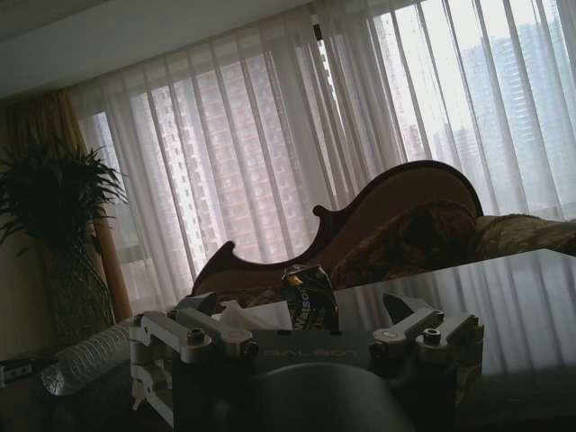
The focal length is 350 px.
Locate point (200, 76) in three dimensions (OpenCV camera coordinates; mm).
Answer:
(-623, -1047, 2592)

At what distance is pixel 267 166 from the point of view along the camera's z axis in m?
2.542

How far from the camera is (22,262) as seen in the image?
2.575m

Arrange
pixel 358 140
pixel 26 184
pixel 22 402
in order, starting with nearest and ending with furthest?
pixel 22 402 → pixel 26 184 → pixel 358 140

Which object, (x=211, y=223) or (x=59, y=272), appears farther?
(x=211, y=223)

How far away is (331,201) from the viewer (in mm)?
2488

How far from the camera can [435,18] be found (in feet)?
7.655

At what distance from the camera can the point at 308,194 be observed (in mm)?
2512

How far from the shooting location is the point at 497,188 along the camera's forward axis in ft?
7.570

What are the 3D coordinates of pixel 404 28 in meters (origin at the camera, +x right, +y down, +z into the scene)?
(0.816, -1.293, 2.373)

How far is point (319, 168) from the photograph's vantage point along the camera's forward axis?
2492 mm

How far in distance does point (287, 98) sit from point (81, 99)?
1.641 metres

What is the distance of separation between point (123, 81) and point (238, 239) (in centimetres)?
151.4

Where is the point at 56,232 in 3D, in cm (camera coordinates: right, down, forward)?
(-130.6, 8.2, 199.5)

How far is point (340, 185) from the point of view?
248.2 cm

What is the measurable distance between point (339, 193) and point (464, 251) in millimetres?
1105

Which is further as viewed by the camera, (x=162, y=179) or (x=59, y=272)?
(x=162, y=179)

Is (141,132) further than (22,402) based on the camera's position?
Yes

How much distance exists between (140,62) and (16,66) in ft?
2.627

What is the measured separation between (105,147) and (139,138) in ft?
0.970

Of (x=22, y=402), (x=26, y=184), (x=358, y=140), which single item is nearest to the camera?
(x=22, y=402)

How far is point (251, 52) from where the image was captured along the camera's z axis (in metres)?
2.522

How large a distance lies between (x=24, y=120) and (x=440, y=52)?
3069 millimetres
